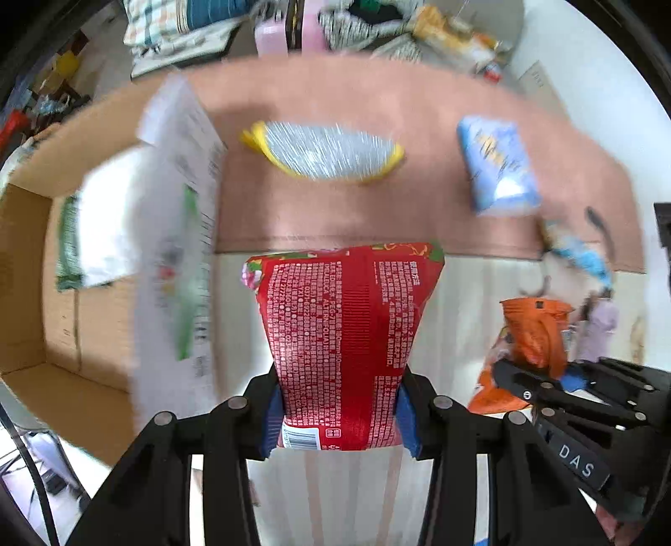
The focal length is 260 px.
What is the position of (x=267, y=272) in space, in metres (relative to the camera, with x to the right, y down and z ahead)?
(-0.025, -0.005, 0.091)

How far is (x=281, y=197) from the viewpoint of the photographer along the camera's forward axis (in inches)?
9.40

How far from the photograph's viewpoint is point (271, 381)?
0.090m

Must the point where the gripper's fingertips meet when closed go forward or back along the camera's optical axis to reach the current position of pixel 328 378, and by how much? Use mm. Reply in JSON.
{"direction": "back", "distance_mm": 42}

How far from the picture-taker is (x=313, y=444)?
96 millimetres

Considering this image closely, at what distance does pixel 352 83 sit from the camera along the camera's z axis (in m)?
0.244

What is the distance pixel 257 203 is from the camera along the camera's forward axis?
0.236m

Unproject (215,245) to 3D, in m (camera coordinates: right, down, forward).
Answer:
(-0.121, -0.039, 0.232)

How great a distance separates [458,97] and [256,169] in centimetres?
28.3

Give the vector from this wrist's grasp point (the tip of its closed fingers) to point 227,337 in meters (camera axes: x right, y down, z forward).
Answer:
(-0.107, 0.016, 0.101)

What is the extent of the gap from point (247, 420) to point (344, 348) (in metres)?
0.041

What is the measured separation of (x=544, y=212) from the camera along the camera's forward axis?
0.259m

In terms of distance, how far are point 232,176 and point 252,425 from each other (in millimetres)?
244

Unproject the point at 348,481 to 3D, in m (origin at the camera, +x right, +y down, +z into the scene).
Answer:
(0.013, 0.235, 0.243)

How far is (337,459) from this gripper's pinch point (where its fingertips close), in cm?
19.6

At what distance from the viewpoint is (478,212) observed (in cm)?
25.2

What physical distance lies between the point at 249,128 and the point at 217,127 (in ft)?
0.139

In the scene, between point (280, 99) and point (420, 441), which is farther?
point (280, 99)

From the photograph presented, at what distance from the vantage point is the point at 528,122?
0.853ft

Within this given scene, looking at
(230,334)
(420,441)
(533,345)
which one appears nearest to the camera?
(420,441)

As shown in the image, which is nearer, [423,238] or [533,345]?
[533,345]

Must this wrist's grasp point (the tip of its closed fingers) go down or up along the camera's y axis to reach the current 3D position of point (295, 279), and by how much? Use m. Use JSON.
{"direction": "up", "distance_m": 0.037}

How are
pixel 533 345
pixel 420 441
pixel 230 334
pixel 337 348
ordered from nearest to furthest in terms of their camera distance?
pixel 420 441
pixel 337 348
pixel 533 345
pixel 230 334

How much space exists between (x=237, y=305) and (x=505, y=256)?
298mm

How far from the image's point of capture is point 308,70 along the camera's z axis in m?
0.241

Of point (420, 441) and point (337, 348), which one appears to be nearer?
point (420, 441)

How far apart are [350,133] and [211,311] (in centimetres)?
23.4
